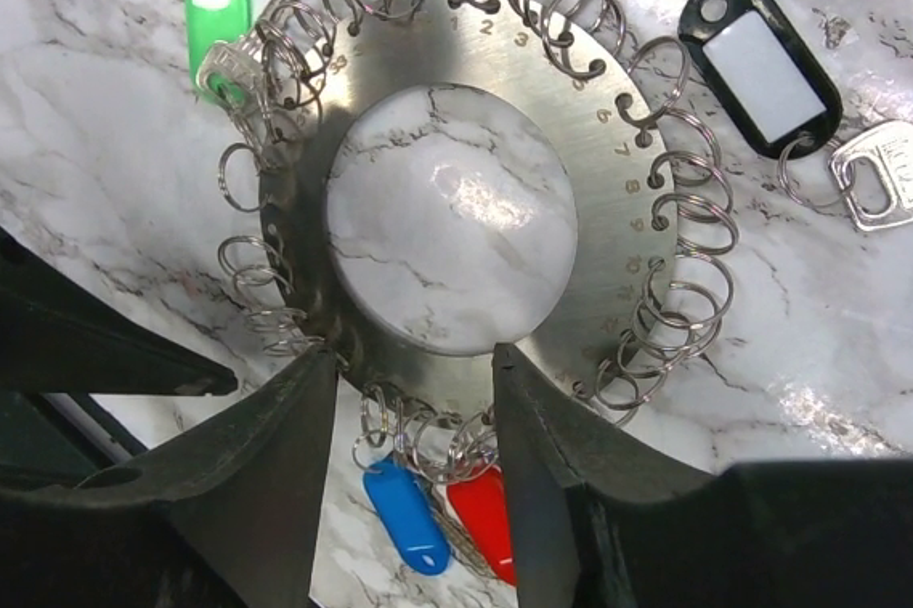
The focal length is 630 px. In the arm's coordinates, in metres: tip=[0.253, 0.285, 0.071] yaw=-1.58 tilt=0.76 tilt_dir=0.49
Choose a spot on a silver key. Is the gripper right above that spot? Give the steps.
Silver key: at (905, 154)
Where the gripper would land: (494, 299)
Offset right in the picture ≈ 0.103 m
Offset up in the picture ≈ 0.046 m
Picture right, in the arm's axes = (cos(yaw), sin(yaw)) = (cos(-1.58), sin(-1.58)) = (-0.009, -1.000)
Picture up, in the arm's axes = (-sin(yaw), cos(yaw)) = (1.000, -0.009)
Move = offset right × picture right + offset up × picture up = 0.103 × (-0.009, -1.000) + 0.046 × (1.000, -0.009) = (0.045, -0.103) m
Target = tip + move = (0.253, 0.285) + (0.045, -0.103) = (0.298, 0.182) m
Distance to move = √(0.045² + (-0.103)²) = 0.112 m
Lined up (within 0.02 m)? 0.112 ≥ 0.02, so no
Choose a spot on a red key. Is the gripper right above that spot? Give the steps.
Red key: at (477, 499)
Where the gripper would land: (494, 299)
Offset right in the picture ≈ -0.004 m
Offset up in the picture ≈ -0.070 m
Picture right, in the arm's axes = (cos(yaw), sin(yaw)) = (cos(-1.58), sin(-1.58)) = (-0.009, -1.000)
Picture up, in the arm's axes = (-sin(yaw), cos(yaw)) = (1.000, -0.009)
Move = offset right × picture right + offset up × picture up = -0.004 × (-0.009, -1.000) + (-0.070) × (1.000, -0.009) = (-0.070, 0.005) m
Target = tip + move = (0.253, 0.285) + (-0.070, 0.005) = (0.183, 0.290) m
Distance to move = √((-0.070)² + 0.005²) = 0.070 m
Lined up (within 0.02 m)? 0.070 ≥ 0.02, so no
